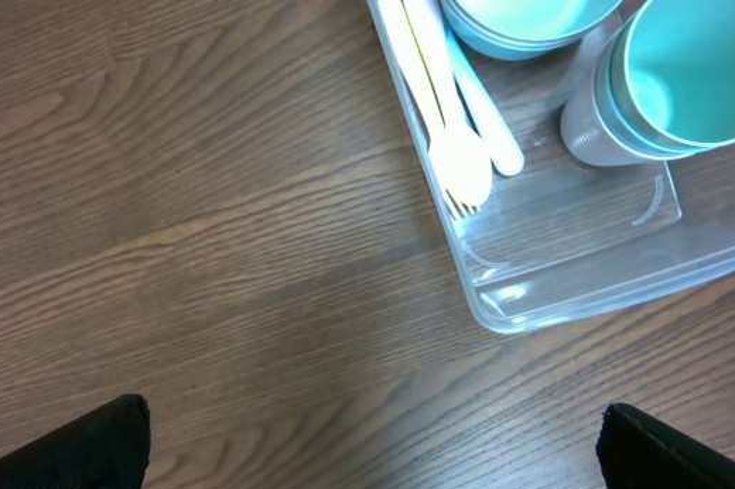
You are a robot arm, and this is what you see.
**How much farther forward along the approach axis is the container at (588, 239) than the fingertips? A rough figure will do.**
About 225 mm

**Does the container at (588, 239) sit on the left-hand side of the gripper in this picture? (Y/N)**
N

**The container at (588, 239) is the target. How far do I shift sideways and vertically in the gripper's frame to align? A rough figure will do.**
Right 149 mm; down 59 mm

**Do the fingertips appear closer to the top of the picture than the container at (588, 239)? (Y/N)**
N

